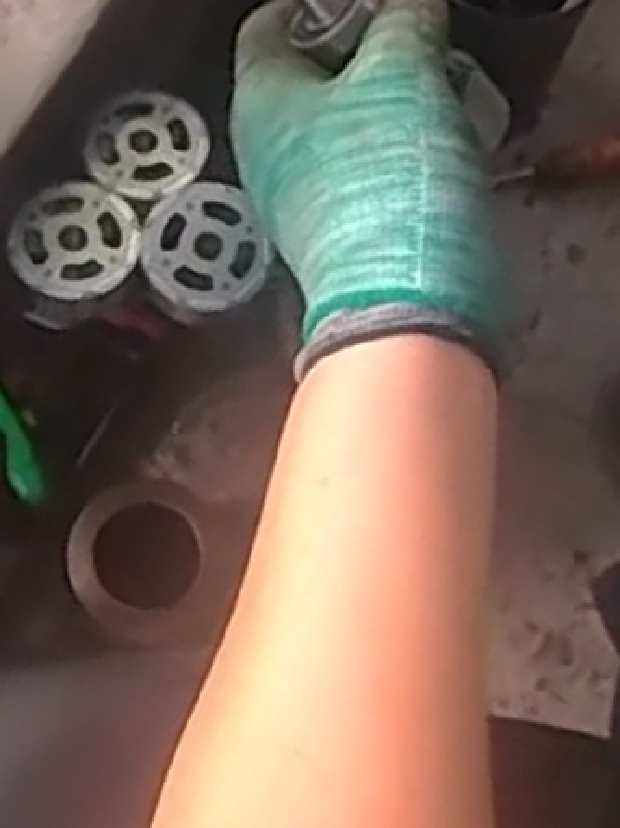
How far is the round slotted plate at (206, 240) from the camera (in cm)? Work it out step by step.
Edges: (139, 256), (273, 256)
Actual span ≈ 5.2 cm
Span in pixels = 273 − 139 = 134 px
Focal length ≈ 1390 px
Distance = focal length × actual span / span in pixels = 1390 × 5.2 / 134 = 53.9 cm
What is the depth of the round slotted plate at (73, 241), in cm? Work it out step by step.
Edges: (6, 241), (139, 241)
Actual span ≈ 5.2 cm
Span in pixels = 139 − 6 = 133 px
Distance = focal length × actual span / span in pixels = 1390 × 5.2 / 133 = 54.3 cm
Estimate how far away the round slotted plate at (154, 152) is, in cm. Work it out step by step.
Edges: (83, 146), (211, 145)
Actual span ≈ 5.2 cm
Span in pixels = √((211 − 83)² + (146 − 145)²) = 128 px
Distance = focal length × actual span / span in pixels = 1390 × 5.2 / 128 = 56.5 cm
